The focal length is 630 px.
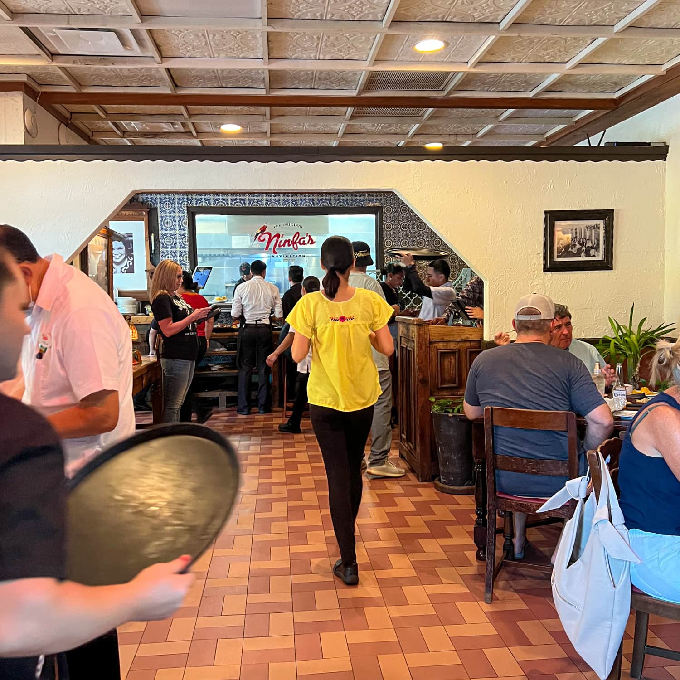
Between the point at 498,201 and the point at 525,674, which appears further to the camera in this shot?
the point at 498,201

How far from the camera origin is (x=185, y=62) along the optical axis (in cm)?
518

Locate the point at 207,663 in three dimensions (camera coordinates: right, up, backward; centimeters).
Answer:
(-52, -126, -247)

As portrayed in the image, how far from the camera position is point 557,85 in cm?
604

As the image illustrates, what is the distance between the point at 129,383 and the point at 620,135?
6.12 meters

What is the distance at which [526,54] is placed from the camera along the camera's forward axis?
5203 mm

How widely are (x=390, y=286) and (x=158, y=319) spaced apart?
8.75 ft

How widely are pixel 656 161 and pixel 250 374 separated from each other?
4786mm

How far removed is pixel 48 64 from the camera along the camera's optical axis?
5109 millimetres

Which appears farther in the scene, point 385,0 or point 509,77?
point 509,77

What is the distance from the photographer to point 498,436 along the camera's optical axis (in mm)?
3045

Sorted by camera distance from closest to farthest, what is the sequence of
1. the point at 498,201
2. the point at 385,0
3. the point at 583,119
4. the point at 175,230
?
the point at 385,0 → the point at 498,201 → the point at 583,119 → the point at 175,230

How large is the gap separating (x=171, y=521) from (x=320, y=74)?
5477 mm

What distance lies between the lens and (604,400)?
334cm

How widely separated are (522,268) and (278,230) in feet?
18.5

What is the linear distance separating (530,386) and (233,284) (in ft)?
25.1

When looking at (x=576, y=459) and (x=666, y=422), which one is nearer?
(x=666, y=422)

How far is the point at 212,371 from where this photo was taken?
8.07 m

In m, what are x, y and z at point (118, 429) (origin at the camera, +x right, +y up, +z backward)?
(-0.67, -0.27, -1.91)

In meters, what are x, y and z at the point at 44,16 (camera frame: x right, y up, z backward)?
(-2.02, 2.21, -4.34)

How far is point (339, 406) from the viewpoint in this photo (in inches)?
121

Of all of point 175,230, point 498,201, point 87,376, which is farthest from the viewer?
point 175,230

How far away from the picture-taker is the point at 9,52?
16.3ft
